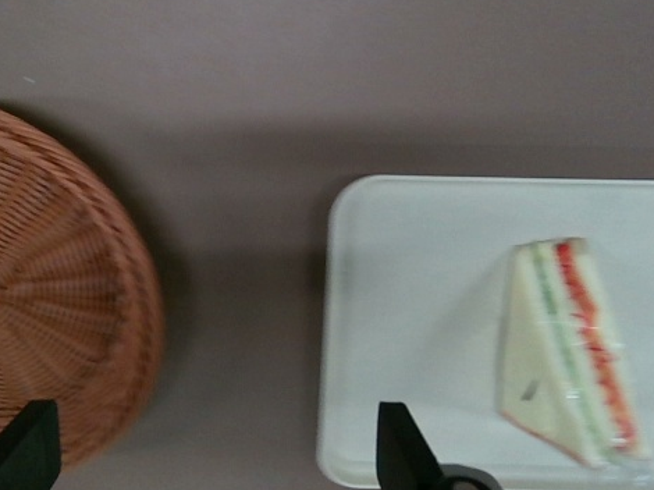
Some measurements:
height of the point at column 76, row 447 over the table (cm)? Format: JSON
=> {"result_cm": 4.9}
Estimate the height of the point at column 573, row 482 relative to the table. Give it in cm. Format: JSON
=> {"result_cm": 0.0}
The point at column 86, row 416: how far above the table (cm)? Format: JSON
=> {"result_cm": 3.4}
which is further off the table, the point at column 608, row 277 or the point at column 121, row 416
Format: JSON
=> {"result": "point at column 121, row 416"}
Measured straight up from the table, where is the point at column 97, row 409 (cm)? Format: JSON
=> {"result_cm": 3.5}
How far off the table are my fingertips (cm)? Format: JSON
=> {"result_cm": 23.8}
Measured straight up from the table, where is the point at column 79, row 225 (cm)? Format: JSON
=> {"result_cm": 1.5}
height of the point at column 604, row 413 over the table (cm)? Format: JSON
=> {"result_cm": 9.1}
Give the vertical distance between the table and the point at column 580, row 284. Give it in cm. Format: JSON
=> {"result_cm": 2.8}
